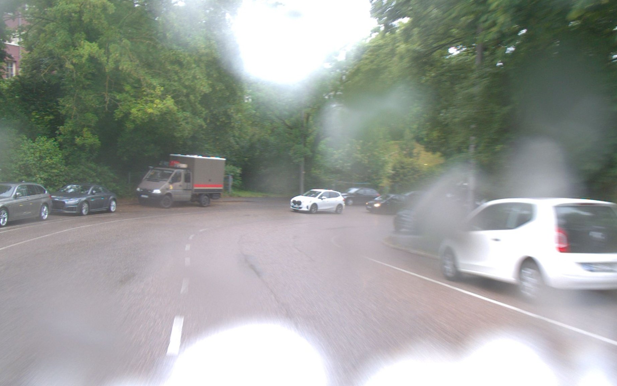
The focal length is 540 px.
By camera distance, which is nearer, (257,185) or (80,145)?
(80,145)

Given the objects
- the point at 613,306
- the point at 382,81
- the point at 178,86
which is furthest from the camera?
the point at 178,86

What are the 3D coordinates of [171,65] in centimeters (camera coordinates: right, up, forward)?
(-791, 699, 3131)

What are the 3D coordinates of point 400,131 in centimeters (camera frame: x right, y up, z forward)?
(1264, 799, 7429)

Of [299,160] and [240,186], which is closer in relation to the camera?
[299,160]

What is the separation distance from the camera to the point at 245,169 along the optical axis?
2005 inches

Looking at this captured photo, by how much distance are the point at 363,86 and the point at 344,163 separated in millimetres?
30510

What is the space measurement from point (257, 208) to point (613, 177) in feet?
77.5

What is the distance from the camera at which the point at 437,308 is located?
23.6 feet

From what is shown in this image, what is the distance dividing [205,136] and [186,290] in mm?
38185

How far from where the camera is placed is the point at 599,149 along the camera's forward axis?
39.4ft

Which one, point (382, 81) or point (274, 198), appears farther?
point (274, 198)

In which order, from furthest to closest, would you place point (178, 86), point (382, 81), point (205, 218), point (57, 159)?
point (178, 86)
point (57, 159)
point (205, 218)
point (382, 81)

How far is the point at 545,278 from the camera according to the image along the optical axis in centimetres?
750

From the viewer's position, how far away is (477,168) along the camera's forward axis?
1656 cm

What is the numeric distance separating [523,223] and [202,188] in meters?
28.1

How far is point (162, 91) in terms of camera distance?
1223 inches

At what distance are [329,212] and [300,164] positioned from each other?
41.1ft

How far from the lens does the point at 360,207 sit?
4294 cm

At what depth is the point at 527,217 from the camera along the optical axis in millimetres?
8063

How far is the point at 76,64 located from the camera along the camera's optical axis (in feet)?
101

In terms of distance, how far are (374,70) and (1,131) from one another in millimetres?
20084

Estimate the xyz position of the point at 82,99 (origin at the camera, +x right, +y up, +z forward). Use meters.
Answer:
(-11.90, 4.69, 28.80)
